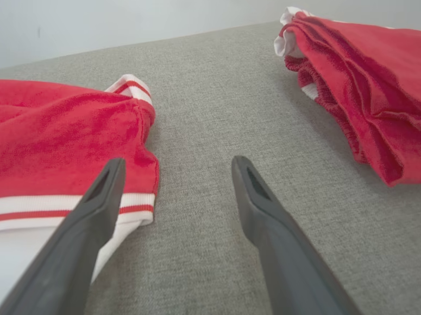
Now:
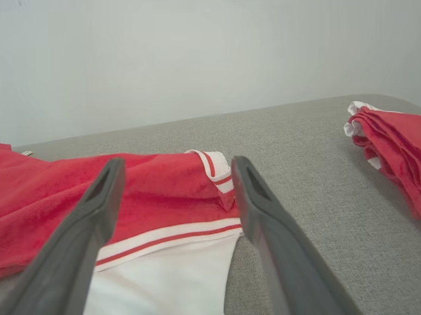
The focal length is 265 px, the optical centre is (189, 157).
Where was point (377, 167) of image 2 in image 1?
[313, 96]
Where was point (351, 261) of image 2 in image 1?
hidden
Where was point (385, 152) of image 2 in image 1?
[325, 70]
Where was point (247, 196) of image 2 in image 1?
on the gripper
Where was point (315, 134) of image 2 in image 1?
[242, 59]
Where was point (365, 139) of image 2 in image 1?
[300, 58]
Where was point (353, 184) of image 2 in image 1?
[281, 120]
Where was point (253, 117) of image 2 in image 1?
[172, 44]
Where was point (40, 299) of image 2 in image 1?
on the gripper
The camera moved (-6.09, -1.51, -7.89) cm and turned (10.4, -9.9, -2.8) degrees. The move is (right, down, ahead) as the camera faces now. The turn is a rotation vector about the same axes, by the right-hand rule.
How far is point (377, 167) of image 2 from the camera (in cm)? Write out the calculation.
Same point in image 1: (313, 96)
Lens distortion: small
Without the rotation = (313, 96) rotated by (-10.4, 9.9, 2.8) degrees = (372, 149)
Parallax in y = 149 - 167 = -18 px
Pixels from centre = 149 - 157 = -8 px
Depth = (focal length * move down - pixels from centre * move ahead) / parallax = (265 * (-1.51) - (-8) * (-7.89)) / (-18) = (-400.15 - 63.12) / (-18) = -463.27 / (-18) = 25.7 cm
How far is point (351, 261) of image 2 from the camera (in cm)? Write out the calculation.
Same point in image 1: hidden, so can't triangulate
Depth by eye ≈ 18.9 cm
